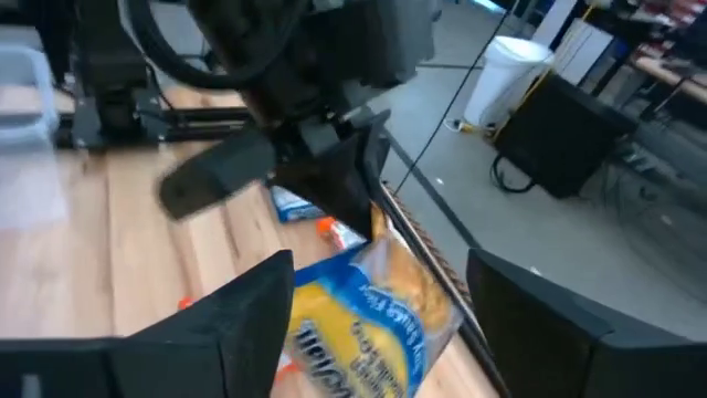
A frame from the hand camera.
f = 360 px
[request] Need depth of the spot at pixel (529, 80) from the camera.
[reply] 2503 millimeters
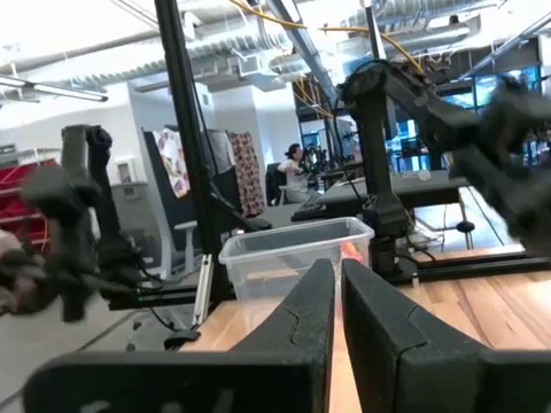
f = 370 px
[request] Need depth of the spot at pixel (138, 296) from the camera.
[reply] 889 millimeters
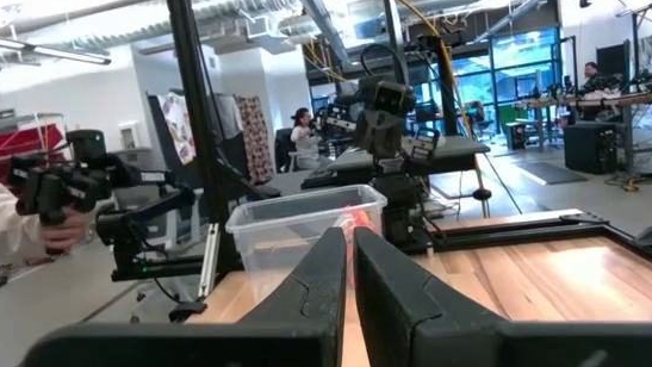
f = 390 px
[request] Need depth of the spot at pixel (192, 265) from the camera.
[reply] 848 millimeters
